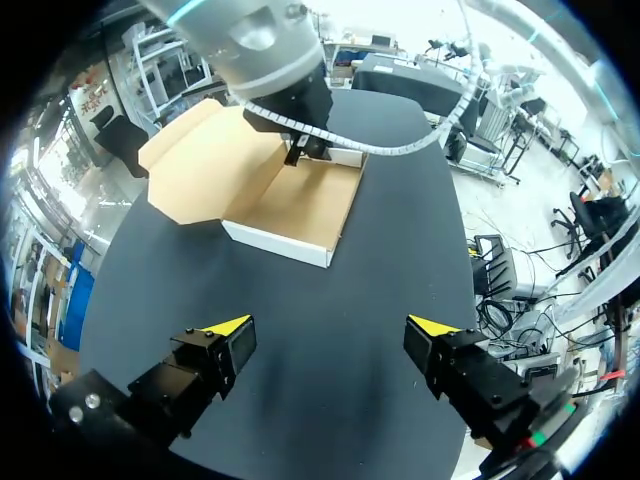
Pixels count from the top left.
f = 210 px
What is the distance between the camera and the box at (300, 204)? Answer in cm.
Maybe 30.6 centimeters.
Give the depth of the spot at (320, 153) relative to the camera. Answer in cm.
30.0 centimeters from the camera.
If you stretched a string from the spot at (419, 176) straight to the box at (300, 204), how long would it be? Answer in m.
approx 0.219 meters
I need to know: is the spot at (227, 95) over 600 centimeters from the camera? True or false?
false
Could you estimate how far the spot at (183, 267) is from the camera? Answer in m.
Roughly 0.256 meters from the viewpoint.
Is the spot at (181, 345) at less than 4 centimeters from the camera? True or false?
false
